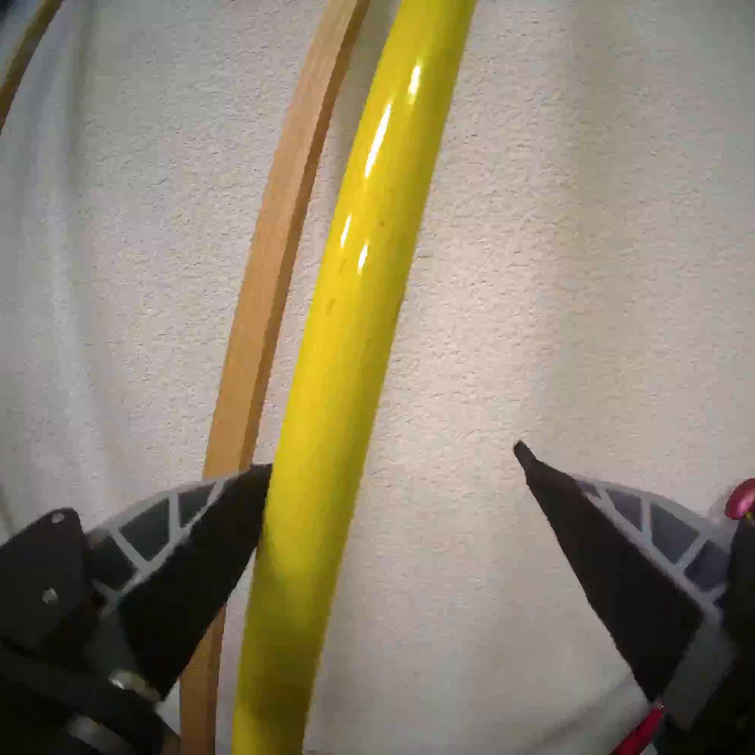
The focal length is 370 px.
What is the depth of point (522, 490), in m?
0.259
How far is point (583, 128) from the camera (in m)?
0.220
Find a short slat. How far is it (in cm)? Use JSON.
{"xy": [264, 316], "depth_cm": 19.1}
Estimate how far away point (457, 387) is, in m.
0.250
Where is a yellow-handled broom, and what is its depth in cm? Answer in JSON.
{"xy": [348, 316], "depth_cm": 8.0}
